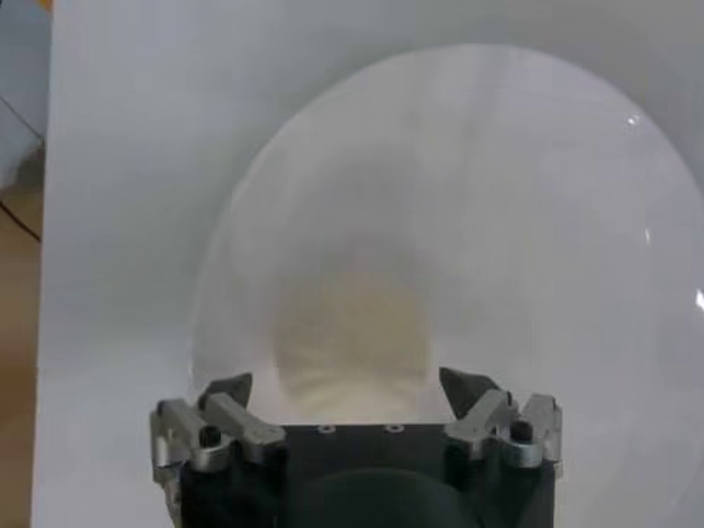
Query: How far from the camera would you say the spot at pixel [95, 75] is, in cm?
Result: 22.2 cm from the camera.
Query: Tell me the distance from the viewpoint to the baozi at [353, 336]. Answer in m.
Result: Its depth is about 0.253 m.
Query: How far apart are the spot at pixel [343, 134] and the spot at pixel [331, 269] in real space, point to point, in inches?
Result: Roughly 2.7 in in a straight line.
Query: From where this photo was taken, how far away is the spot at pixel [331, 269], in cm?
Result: About 24.6 cm.
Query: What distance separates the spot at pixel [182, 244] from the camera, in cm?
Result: Close to 23.5 cm.
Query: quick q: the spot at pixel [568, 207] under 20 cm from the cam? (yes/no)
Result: no
